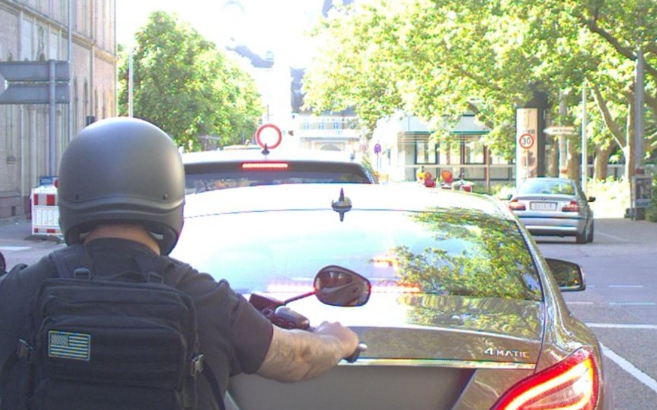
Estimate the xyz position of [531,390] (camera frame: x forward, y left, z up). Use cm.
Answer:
(804, -63, -57)

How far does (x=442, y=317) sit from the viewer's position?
8107 mm

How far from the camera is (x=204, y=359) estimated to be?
4.90m

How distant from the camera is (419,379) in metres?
7.93

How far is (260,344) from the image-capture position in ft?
16.7

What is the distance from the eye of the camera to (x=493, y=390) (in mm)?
7971

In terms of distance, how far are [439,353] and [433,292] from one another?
0.60m

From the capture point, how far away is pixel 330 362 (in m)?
5.46

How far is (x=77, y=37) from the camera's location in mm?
79243

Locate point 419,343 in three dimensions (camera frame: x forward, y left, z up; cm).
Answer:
(796, -28, -42)

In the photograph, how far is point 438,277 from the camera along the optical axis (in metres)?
8.74

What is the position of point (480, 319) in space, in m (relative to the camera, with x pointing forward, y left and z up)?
(8.14, -0.48, -0.36)

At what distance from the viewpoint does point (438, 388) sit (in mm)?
7941
